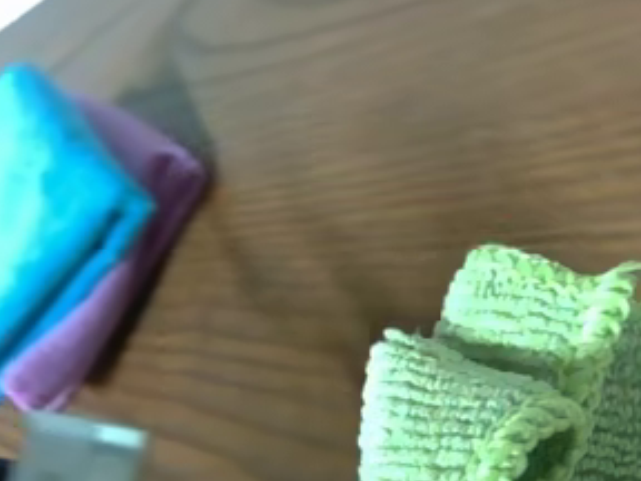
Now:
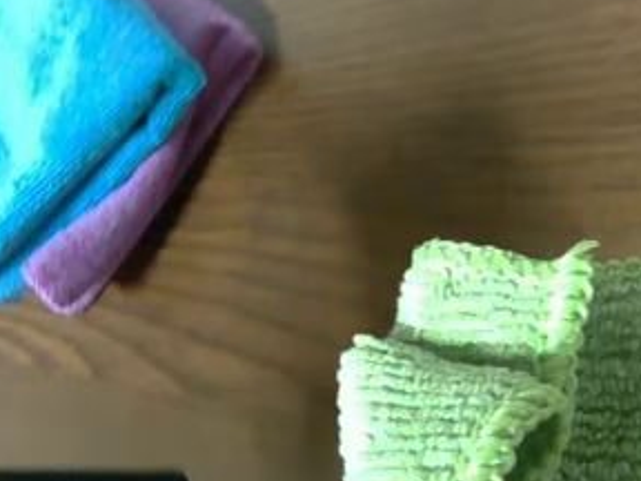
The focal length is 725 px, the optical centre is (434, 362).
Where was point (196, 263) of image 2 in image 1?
[156, 364]
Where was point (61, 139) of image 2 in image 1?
[27, 266]
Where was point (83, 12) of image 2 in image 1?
[44, 154]
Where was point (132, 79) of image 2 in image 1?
[89, 209]
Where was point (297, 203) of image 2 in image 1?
[236, 308]
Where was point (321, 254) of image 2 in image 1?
[258, 353]
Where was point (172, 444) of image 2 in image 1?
out of view
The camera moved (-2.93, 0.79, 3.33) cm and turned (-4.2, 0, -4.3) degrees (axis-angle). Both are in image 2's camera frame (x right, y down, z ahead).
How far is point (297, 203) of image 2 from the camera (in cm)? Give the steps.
Same point in image 1: (236, 308)
Lens distortion: small
Corrected for the turn = (236, 308) rotated by (4.2, 0, 4.3) degrees = (241, 239)
Disparity in x = 241 - 297 = -56 px
Pixels from centre = 241 - 434 = -193 px
Depth = (focal length × move right - pixels from centre × move ahead) / disparity = (725 × (-2.93) - (-193) × 3.33) / (-56) = (-2124.25 - (-642.69)) / (-56) = -1481.56 / (-56) = 26.5 cm
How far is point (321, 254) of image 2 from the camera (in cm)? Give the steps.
Same point in image 1: (258, 353)
Lens distortion: small
Corrected for the turn = (258, 353) rotated by (4.2, 0, 4.3) degrees = (260, 286)
Disparity in x = 260 - 321 = -61 px
Pixels from centre = 260 - 434 = -174 px
Depth = (focal length × move right - pixels from centre × move ahead) / disparity = (725 × (-2.93) - (-174) × 3.33) / (-61) = (-2124.25 - (-579.42)) / (-61) = -1544.83 / (-61) = 25.3 cm
